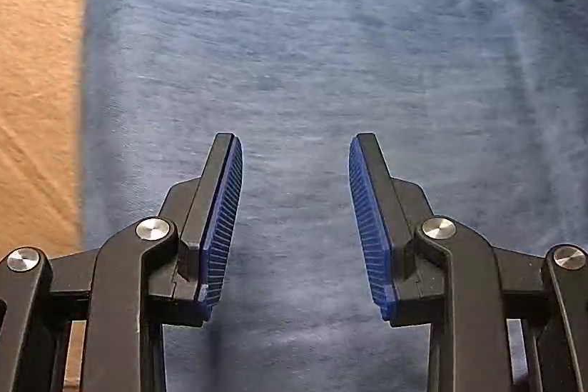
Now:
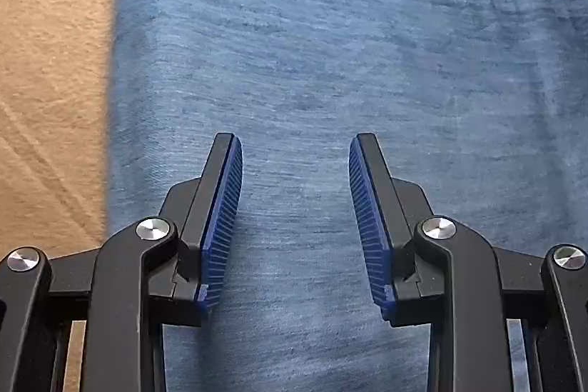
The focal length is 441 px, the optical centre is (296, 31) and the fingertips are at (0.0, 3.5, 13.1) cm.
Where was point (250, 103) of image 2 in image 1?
[211, 86]
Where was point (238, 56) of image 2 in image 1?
[199, 41]
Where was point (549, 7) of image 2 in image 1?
out of view
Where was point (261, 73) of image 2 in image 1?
[222, 57]
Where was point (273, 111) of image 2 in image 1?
[234, 92]
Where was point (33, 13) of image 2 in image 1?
[11, 14]
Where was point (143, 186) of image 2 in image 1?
[109, 167]
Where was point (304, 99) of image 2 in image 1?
[266, 80]
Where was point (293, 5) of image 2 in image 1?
out of view
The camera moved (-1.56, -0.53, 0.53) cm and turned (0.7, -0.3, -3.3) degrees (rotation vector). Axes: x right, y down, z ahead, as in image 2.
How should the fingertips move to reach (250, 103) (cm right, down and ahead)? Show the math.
Same point in image 1: (211, 86)
Lens distortion: small
Without the rotation = (211, 86) rotated by (-0.7, 0.3, 3.3) degrees = (210, 86)
Parallax in x = 210 - 250 = -40 px
Pixels from centre = 210 - 296 = -86 px
Depth = (focal length · move right - pixels from centre · move ahead) / parallax = (441 · (-1.56) - (-86) · 0.53) / (-40) = (-687.96 - (-45.58)) / (-40) = -642.38 / (-40) = 16.1 cm
Right of the camera = (x - centre x) · depth / focal length = (250 - 296) · 16.1 / 441 = -1.7 cm
Down from the camera = (y - centre y) · depth / focal length = (103 - 31) · 16.1 / 441 = 2.6 cm
Offset = (right, down, depth) - fingertips = (-1.7, 2.6, 16.1) - (0.0, 3.5, 13.1) = (-1.7, -0.9, 3.0) cm
Between the fingers? no
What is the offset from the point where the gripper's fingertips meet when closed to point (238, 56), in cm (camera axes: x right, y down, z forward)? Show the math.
Same point in image 1: (199, 41)
Lens distortion: small
Without the rotation = (199, 41) rotated by (-0.7, 0.3, 3.3) degrees = (201, 41)
Parallax in x = 201 - 238 = -37 px
Pixels from centre = 201 - 296 = -95 px
Depth = (focal length · move right - pixels from centre · move ahead) / parallax = (441 · (-1.56) - (-95) · 0.53) / (-37) = (-687.96 - (-50.35)) / (-37) = -637.61 / (-37) = 17.2 cm
Right of the camera = (x - centre x) · depth / focal length = (238 - 296) · 17.2 / 441 = -2.3 cm
Down from the camera = (y - centre y) · depth / focal length = (56 - 31) · 17.2 / 441 = 1.0 cm
Offset = (right, down, depth) - fingertips = (-2.3, 1.0, 17.2) - (0.0, 3.5, 13.1) = (-2.3, -2.5, 4.1) cm
Between the fingers? no
